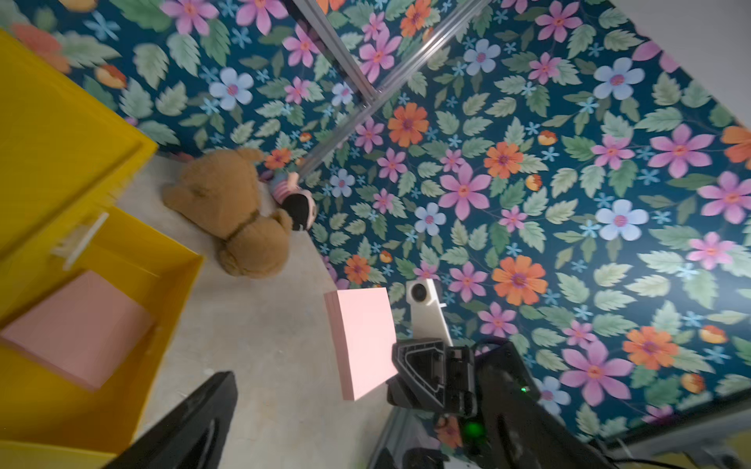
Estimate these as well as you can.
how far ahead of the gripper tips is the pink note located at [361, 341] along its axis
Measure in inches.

3.7 inches

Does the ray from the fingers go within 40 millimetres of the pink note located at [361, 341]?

No

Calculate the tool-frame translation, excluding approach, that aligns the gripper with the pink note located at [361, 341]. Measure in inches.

0.1 inches to the left / 3.2 inches down

